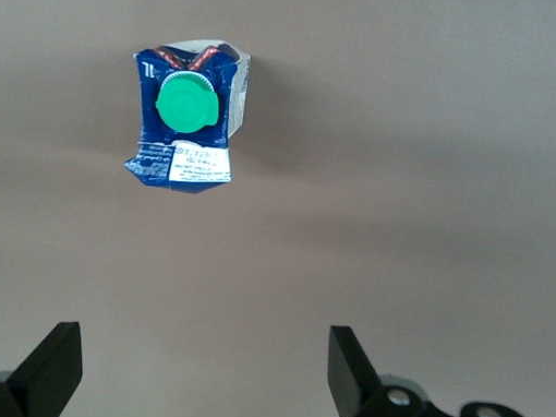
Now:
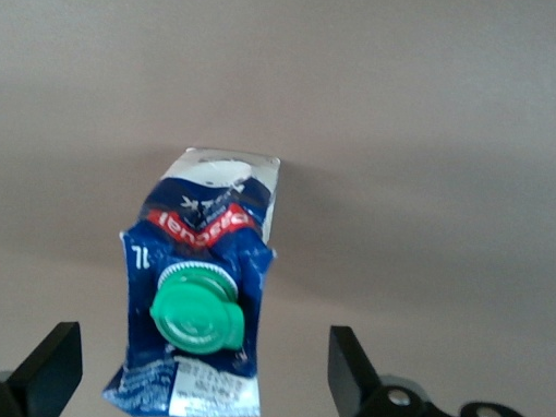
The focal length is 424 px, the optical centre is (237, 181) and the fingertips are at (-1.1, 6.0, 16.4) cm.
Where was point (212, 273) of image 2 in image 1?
[197, 77]
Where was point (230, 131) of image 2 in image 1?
[209, 31]
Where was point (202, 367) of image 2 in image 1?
[191, 148]
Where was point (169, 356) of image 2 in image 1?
[168, 142]
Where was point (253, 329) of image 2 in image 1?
[225, 114]
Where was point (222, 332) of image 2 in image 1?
[204, 112]
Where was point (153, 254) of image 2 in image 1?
[156, 70]
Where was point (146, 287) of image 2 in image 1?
[152, 92]
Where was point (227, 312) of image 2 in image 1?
[208, 97]
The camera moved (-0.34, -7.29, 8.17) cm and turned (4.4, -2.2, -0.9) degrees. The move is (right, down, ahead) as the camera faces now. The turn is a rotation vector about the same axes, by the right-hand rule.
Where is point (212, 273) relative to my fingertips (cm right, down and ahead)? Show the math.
Match in image 1: (197, 77)
Lens distortion: small
With the camera's turn undone = (197, 77) rotated by (-4.4, 2.2, 0.9) degrees = (215, 111)
Parallax in y = 111 - 273 = -162 px
Pixels from centre = 111 - 181 = -70 px
Depth = (focal length * move down - pixels from centre * move ahead) / parallax = (424 * (-7.29) - (-70) * 8.17) / (-162) = (-3090.96 - (-571.9)) / (-162) = -2519.06 / (-162) = 15.5 cm
Right of the camera = (x - centre x) * depth / focal length = (212 - 237) * 15.5 / 424 = -0.9 cm
Down from the camera = (y - centre y) * depth / focal length = (273 - 181) * 15.5 / 424 = 3.4 cm
From the fingertips = (right, down, depth) - fingertips = (-0.9, 3.4, 15.5) - (-1.1, 6.0, 16.4) = (0.2, -2.6, -0.9) cm
If I closed now, would that point be between the fingertips? no
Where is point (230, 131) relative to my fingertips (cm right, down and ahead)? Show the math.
Match in image 1: (209, 31)
Lens distortion: small
With the camera's turn undone = (209, 31) rotated by (-4.4, 2.2, 0.9) degrees = (228, 67)
Parallax in y = 67 - 131 = -64 px
Pixels from centre = 67 - 181 = -114 px
Depth = (focal length * move down - pixels from centre * move ahead) / parallax = (424 * (-7.29) - (-114) * 8.17) / (-64) = (-3090.96 - (-931.38)) / (-64) = -2159.58 / (-64) = 33.7 cm
Right of the camera = (x - centre x) * depth / focal length = (230 - 237) * 33.7 / 424 = -0.6 cm
Down from the camera = (y - centre y) * depth / focal length = (131 - 181) * 33.7 / 424 = -4.0 cm
From the fingertips = (right, down, depth) - fingertips = (-0.6, -4.0, 33.7) - (-1.1, 6.0, 16.4) = (0.5, -10.0, 17.3) cm
If I closed now, would that point be between the fingertips? no
